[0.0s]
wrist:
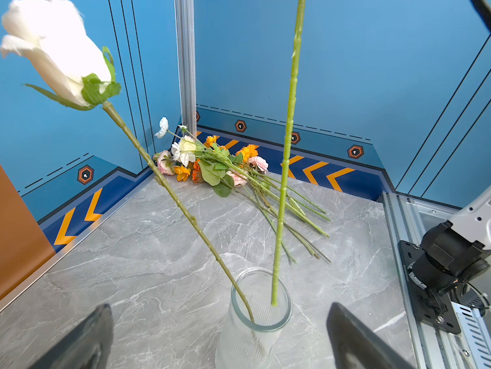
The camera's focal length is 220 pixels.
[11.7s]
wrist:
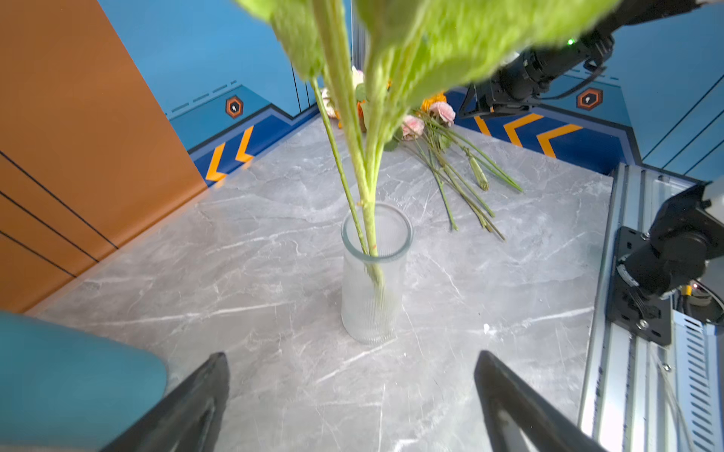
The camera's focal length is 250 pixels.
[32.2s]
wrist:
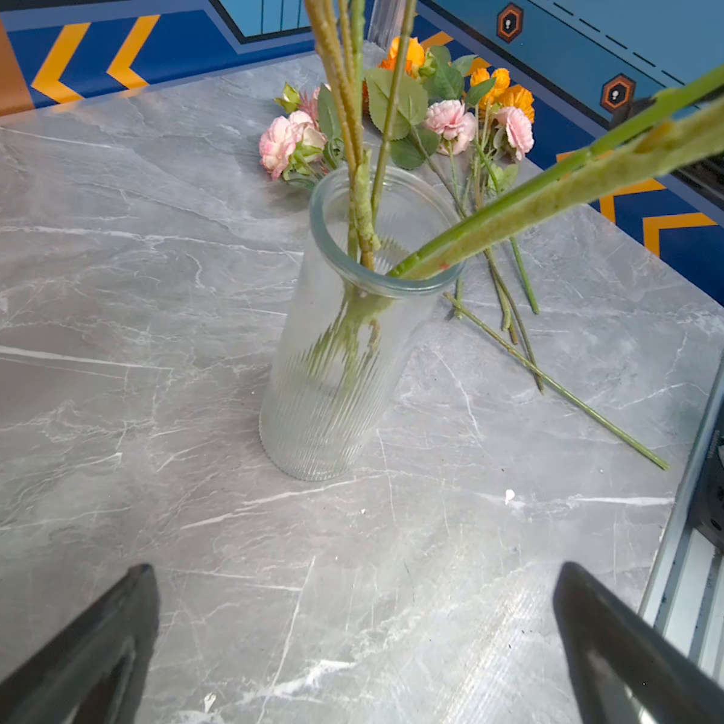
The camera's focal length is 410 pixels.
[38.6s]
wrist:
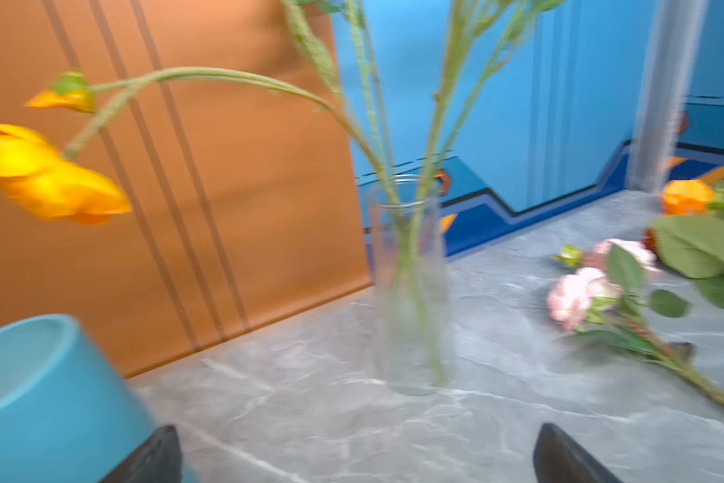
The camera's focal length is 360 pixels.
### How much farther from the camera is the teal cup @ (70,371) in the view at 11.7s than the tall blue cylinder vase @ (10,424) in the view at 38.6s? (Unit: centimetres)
7.9 cm

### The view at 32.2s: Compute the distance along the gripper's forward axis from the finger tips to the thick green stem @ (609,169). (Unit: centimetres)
about 2.7 cm

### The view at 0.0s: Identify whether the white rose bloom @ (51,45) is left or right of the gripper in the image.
left

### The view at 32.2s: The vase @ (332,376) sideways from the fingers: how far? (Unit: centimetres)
1.1 cm to the left

